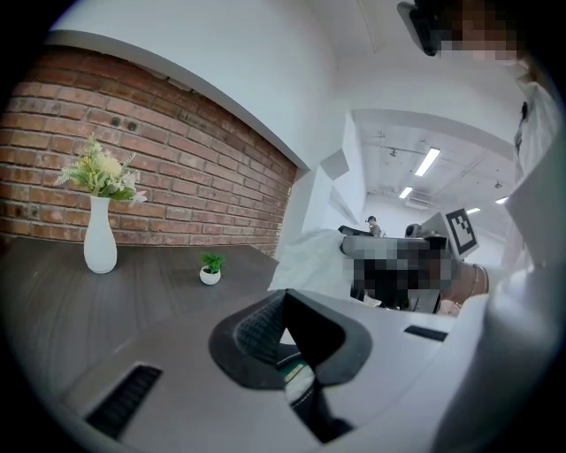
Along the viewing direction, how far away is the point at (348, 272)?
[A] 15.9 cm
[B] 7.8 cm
A
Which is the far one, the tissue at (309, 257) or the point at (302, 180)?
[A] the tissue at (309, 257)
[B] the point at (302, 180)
B
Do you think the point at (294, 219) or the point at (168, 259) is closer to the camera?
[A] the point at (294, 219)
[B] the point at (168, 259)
B
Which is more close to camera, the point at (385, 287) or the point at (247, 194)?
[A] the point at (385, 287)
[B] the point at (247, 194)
A
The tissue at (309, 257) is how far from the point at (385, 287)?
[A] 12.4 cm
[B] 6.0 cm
A
